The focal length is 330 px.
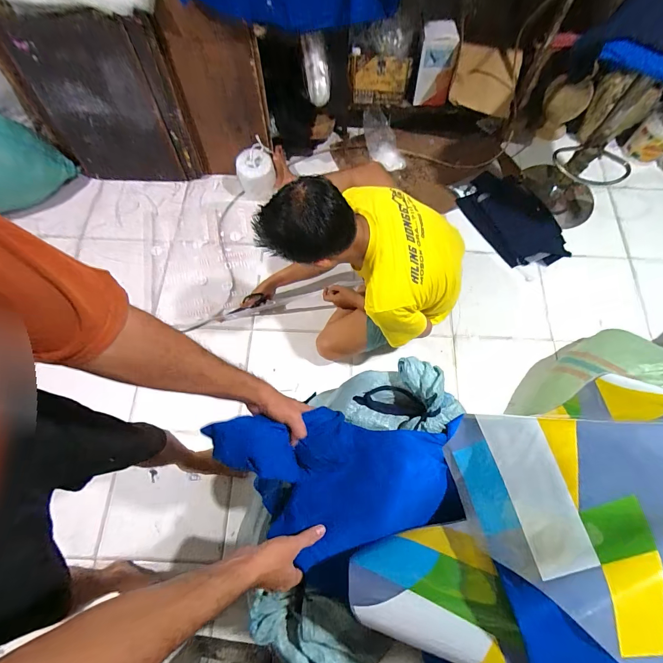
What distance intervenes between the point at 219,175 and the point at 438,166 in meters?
1.066

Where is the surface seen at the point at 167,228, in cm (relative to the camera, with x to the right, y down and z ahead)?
(-74.1, -46.4, 155.6)

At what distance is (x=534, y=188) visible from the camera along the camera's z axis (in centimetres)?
155.0

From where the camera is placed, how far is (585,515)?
1.265 feet

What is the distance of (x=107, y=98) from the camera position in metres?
1.337

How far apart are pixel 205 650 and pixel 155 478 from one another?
525 millimetres

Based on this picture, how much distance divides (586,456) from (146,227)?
176.9cm

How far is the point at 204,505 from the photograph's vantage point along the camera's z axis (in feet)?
3.660

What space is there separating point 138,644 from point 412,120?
198.9 centimetres

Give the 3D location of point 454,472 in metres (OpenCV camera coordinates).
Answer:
(0.214, 0.246, 0.551)

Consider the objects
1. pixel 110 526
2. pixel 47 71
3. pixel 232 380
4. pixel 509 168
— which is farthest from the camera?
pixel 509 168

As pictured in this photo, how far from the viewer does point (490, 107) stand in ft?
5.092

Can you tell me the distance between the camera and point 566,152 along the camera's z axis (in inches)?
54.55

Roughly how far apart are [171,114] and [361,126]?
2.883ft

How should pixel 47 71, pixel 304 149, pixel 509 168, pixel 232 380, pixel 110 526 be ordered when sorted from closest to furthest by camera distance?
pixel 232 380
pixel 110 526
pixel 47 71
pixel 509 168
pixel 304 149

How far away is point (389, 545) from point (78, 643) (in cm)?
36.6

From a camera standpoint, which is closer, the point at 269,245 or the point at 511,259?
the point at 269,245

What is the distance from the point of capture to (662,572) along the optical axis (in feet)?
0.995

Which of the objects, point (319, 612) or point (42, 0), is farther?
point (42, 0)

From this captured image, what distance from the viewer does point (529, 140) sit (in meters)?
1.721

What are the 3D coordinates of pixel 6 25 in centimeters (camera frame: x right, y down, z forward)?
(-108.8, -102.2, 120.5)

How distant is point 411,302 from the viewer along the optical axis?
867 millimetres

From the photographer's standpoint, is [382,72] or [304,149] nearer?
[382,72]
